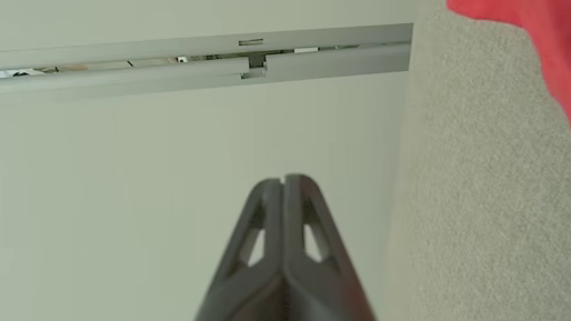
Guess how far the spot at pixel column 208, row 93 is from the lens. Approximately 31.4in.
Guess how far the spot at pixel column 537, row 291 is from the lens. Approximately 10.2in.
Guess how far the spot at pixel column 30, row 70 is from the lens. Approximately 29.7in.
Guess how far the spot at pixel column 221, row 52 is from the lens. Approximately 30.3in.
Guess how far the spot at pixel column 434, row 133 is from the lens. Approximately 15.1in.
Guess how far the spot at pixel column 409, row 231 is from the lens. Approximately 17.8in.
